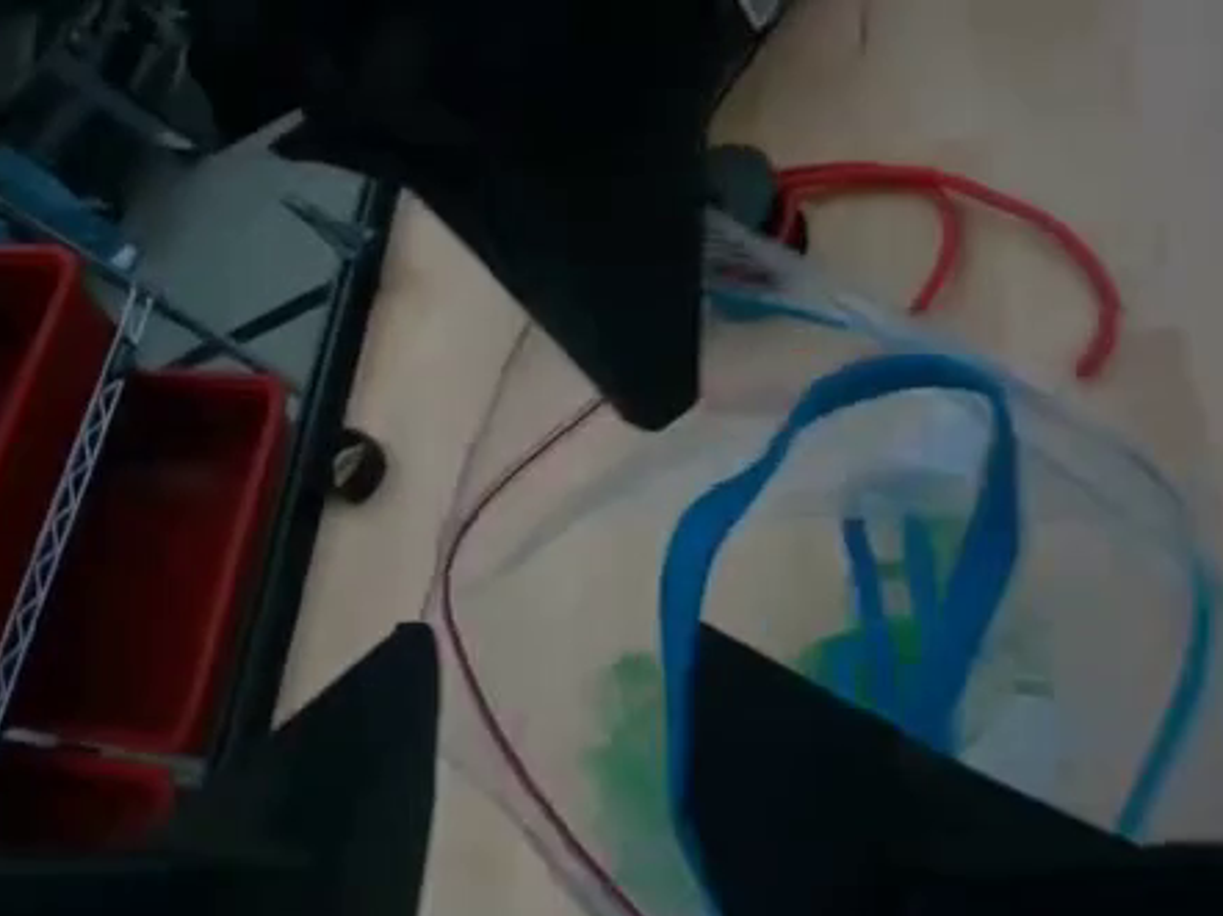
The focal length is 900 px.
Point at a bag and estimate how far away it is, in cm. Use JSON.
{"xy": [789, 516], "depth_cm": 30.9}
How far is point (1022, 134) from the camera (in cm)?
31.1
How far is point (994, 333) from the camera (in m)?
0.289
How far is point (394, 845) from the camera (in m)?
0.077
